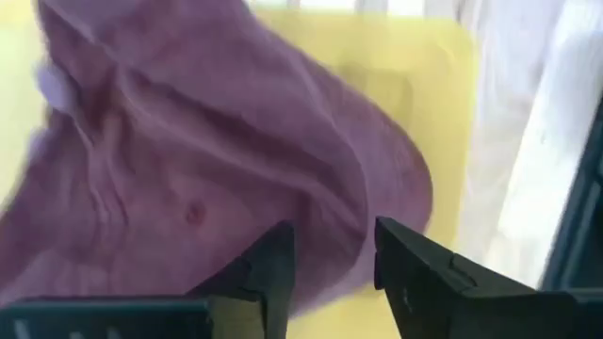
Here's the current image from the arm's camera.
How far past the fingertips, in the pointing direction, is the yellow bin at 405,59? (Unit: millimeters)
137mm.

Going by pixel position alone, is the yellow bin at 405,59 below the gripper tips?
No.

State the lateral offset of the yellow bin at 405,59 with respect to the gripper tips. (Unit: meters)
0.062m right.

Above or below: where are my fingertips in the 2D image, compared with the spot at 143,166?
Below.

